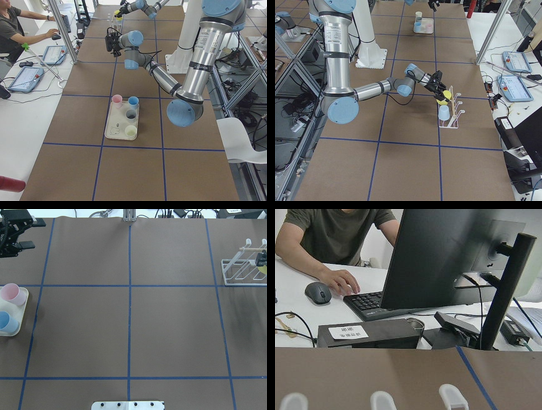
- the surface at 312,404 or the surface at 470,249 in front: surface at 312,404
- the surface at 399,390 distance from viewpoint (cm): 46.4
- nearest pick (the surface at 425,406, the surface at 294,264): surface at 425,406
- the surface at 336,349/the surface at 313,339 farther from lens: surface at 313,339
- d(the surface at 313,339, the surface at 312,404) (cm): 30.5
